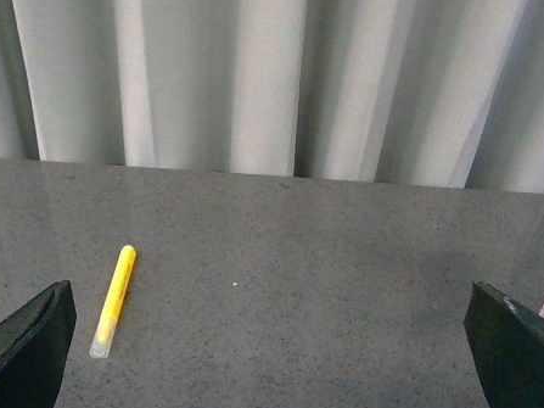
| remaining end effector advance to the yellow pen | 10.1 inches |
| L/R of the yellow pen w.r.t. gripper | Left |
